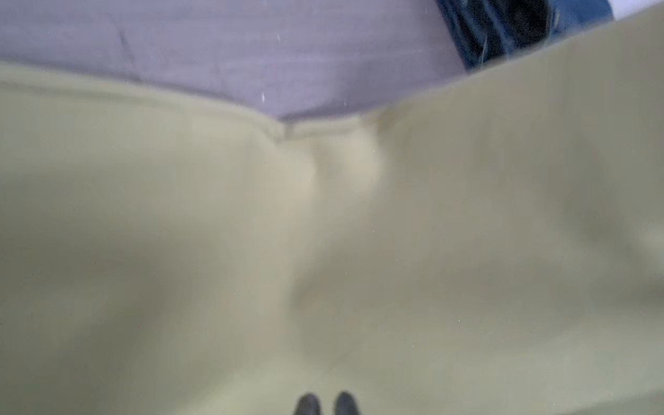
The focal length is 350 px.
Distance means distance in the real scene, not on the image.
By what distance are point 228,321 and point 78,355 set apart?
5.6 cm

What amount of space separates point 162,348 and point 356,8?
0.233 meters

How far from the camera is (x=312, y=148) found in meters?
0.200

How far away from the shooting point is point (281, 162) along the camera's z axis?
0.619 ft

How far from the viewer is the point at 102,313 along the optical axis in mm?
136

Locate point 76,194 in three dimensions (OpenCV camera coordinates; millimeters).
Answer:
(-104, -5, 141)

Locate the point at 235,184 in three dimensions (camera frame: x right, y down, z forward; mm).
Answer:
(-48, -11, 174)

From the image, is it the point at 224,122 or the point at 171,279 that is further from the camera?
the point at 224,122

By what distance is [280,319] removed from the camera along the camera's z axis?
0.165 m

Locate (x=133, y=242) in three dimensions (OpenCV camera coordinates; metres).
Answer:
(-0.084, 0.014, 0.147)

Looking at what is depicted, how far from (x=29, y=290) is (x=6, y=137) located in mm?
57

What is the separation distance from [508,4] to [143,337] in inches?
13.14

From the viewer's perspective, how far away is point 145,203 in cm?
15.3

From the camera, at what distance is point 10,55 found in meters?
0.144

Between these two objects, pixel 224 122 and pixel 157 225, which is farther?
pixel 224 122

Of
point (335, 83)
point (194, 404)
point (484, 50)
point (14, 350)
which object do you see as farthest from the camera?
point (484, 50)

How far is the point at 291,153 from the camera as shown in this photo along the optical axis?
0.193 meters

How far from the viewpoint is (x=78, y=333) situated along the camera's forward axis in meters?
0.131

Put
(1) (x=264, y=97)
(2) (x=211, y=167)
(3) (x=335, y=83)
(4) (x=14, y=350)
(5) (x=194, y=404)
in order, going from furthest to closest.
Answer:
1. (3) (x=335, y=83)
2. (1) (x=264, y=97)
3. (2) (x=211, y=167)
4. (5) (x=194, y=404)
5. (4) (x=14, y=350)

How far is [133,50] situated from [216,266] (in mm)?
105

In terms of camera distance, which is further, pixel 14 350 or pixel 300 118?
pixel 300 118

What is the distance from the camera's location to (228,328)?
0.510 feet

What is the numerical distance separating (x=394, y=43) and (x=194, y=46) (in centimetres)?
14.5
